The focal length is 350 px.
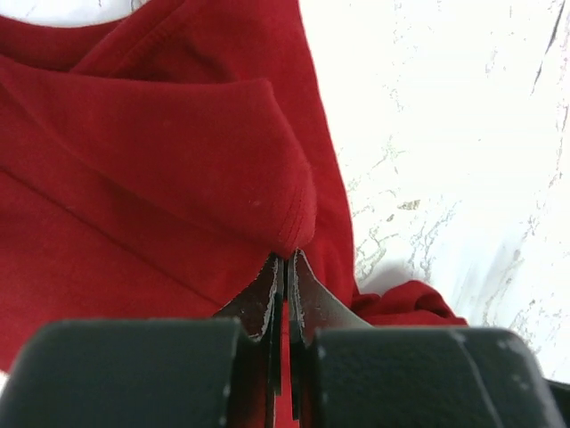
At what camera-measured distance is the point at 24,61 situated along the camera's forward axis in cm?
13.9

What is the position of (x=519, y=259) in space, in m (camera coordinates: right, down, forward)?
(0.257, 0.049, 0.387)

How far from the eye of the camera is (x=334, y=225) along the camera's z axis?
0.220 meters

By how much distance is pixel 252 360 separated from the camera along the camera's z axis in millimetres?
46

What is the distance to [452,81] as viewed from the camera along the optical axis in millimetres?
269

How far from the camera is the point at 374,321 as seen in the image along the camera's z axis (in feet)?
0.786

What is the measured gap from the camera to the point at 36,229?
0.147 metres

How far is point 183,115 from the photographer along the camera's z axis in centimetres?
14.7

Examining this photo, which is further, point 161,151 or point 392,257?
point 392,257

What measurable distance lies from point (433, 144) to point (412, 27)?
8.7 cm

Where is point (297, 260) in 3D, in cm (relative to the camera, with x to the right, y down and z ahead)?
(0.3, 1.6, 12.7)

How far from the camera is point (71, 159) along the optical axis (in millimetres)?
148

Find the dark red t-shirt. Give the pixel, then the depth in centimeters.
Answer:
(161, 170), 15.0 centimeters

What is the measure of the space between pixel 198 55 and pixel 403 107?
6.04 inches

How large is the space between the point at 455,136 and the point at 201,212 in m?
0.225

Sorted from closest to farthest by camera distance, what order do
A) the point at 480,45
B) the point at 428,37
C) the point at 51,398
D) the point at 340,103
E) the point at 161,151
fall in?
the point at 51,398
the point at 161,151
the point at 340,103
the point at 428,37
the point at 480,45

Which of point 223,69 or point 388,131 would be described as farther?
point 388,131

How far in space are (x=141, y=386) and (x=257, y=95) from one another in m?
0.142
